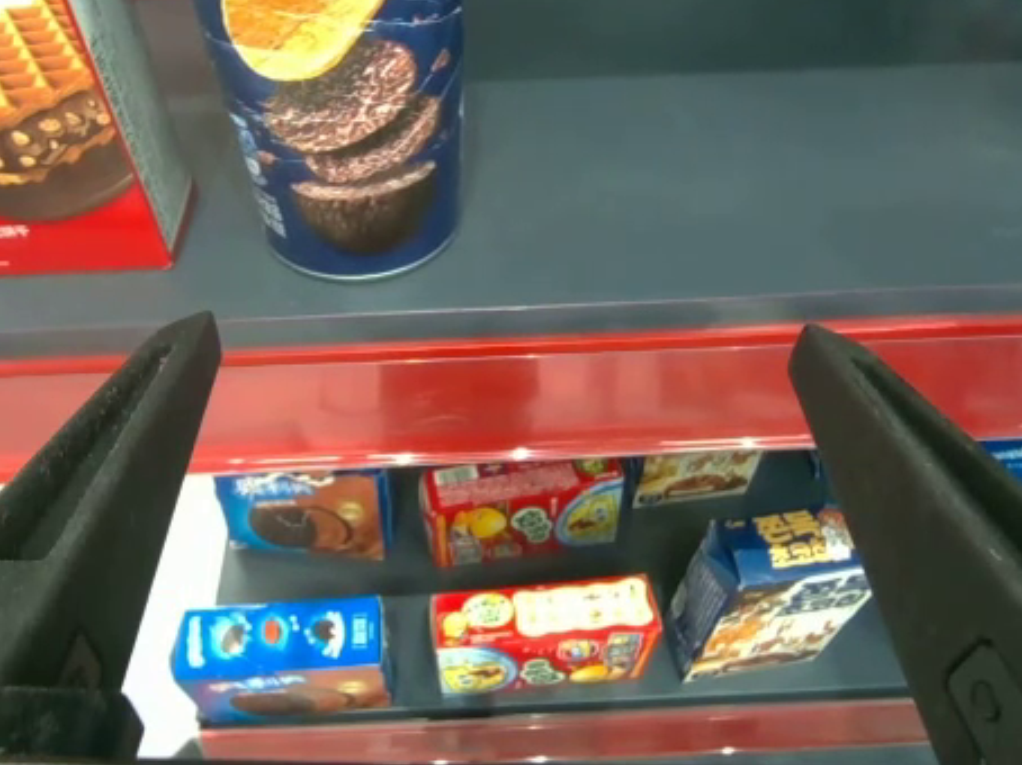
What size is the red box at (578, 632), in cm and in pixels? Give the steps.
Physical size: about 14.6 cm
Endpoints: (436, 646), (660, 624)
Size in the image = sqrt((660 - 436)^2 + (646 - 624)^2) = 225 px
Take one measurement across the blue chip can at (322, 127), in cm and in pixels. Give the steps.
Physical size: about 6.3 cm
Endpoints: (235, 127), (460, 127)
Size in the image = 460 - 235 = 225 px
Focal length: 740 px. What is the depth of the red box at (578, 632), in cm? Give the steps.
Distance = focal length * physical size / size in the image = 740 * 14.6 / 225 = 48.0 cm
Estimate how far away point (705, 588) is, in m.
0.464
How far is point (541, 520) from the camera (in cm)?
56.1
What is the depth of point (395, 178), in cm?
21.2
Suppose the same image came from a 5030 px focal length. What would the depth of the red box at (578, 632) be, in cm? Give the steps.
Distance = focal length * physical size / size in the image = 5030 * 14.6 / 225 = 326.4 cm
